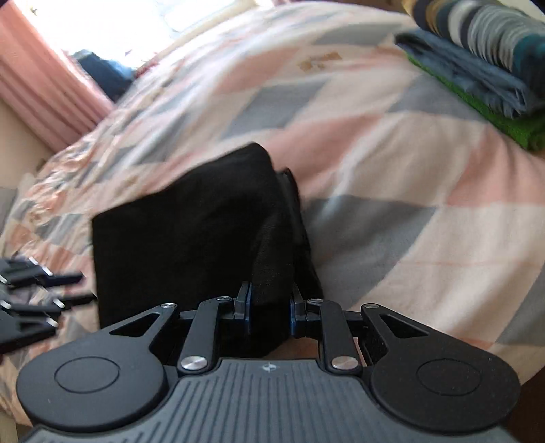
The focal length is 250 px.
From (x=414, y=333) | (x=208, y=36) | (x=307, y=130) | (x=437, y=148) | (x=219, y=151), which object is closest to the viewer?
(x=414, y=333)

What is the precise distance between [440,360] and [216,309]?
0.08 meters

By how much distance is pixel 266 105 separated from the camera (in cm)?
38.7

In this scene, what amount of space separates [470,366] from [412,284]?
0.14 m

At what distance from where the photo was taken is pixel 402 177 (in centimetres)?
22.6

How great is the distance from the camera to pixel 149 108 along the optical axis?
77.5 cm

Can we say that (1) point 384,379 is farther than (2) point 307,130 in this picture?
No

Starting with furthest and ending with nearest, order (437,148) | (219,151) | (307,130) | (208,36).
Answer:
(208,36), (219,151), (307,130), (437,148)

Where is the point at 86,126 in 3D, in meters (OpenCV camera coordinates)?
(-1.463, -0.843, 1.487)

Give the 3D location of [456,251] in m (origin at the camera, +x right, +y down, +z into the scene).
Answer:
(0.153, 0.015, 0.170)

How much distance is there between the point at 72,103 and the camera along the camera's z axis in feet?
4.22

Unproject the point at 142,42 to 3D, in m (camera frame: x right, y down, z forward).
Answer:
(-1.198, -1.776, 1.635)

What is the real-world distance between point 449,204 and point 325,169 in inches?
5.45

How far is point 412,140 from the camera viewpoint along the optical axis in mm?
235

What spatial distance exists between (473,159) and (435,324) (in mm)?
179

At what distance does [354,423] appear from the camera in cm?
3.8

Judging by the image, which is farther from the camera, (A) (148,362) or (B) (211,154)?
(B) (211,154)

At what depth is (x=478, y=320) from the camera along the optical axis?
0.433ft

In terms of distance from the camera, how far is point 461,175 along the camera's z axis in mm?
200

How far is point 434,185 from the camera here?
0.21m

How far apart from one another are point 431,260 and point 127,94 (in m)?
2.27

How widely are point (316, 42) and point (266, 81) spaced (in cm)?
15.0

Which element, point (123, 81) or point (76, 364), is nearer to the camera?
point (76, 364)
